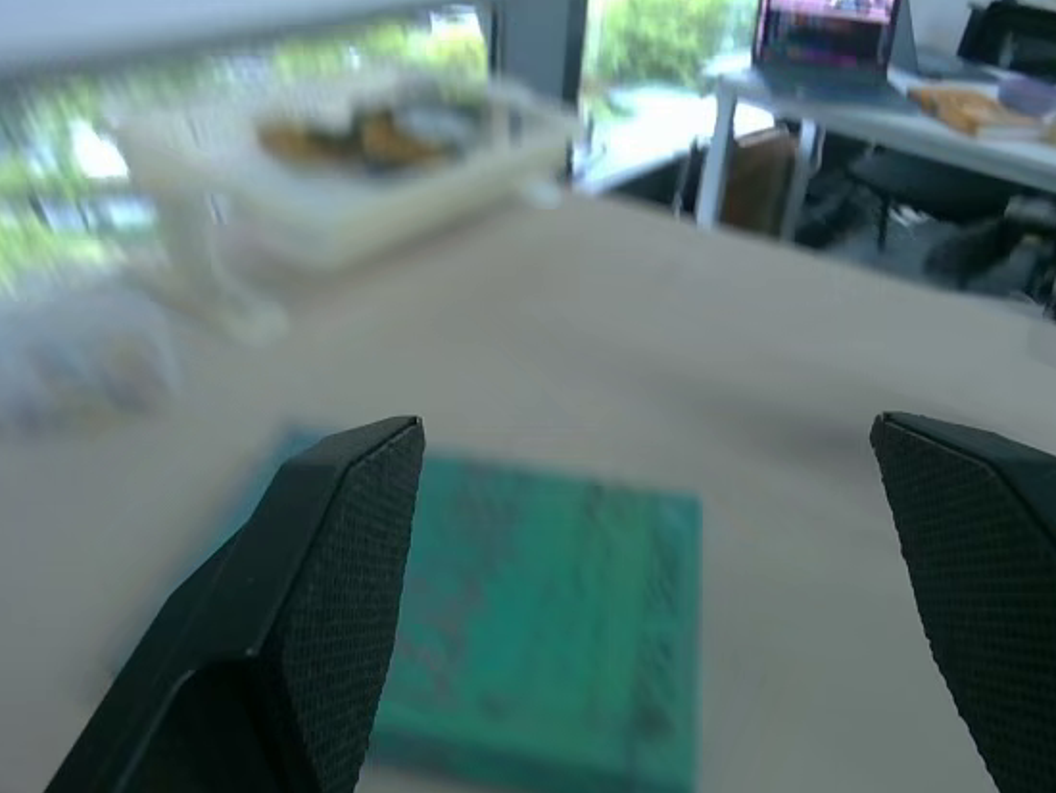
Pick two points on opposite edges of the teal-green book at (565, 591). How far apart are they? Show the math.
Real size ≈ 14.7 cm
Edge pixels: (528, 791), (587, 476)
Size in the image = √((587 - 528)² + (791 - 476)²) = 320 px
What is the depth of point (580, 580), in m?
0.330
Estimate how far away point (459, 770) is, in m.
0.281
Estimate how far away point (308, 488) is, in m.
0.075
